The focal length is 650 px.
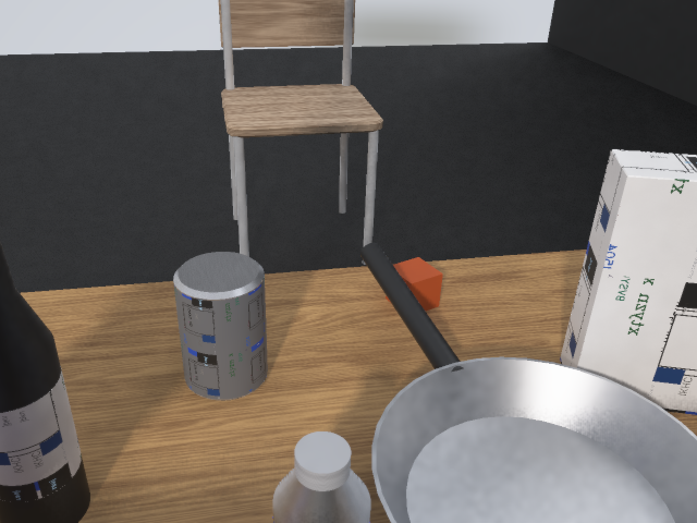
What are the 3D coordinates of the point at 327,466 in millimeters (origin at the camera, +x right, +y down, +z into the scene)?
(-11, 106, 336)

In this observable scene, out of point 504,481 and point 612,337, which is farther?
point 612,337

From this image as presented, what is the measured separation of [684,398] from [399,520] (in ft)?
0.948

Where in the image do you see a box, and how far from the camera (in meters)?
(683, 281), 0.506 meters

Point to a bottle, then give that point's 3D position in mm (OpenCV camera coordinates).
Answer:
(8, 377), at (-194, 66, 363)

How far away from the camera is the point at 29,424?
1.258ft

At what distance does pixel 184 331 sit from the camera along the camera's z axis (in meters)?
0.528

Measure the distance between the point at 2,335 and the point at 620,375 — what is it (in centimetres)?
46.8

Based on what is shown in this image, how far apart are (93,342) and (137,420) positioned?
0.125 metres

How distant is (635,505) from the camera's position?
0.473 meters

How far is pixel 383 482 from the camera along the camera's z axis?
439 millimetres

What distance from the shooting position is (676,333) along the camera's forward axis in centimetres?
52.8

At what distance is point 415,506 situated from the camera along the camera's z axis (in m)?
0.463

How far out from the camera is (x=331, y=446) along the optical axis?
13.73 inches

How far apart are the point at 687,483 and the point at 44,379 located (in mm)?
437

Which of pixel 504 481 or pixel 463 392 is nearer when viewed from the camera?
pixel 504 481

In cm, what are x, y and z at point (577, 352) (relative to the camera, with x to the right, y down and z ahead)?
(19.4, 7.7, 56.0)

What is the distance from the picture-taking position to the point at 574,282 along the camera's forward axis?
749mm

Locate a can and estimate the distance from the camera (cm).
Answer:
[222,325], 51.2 cm
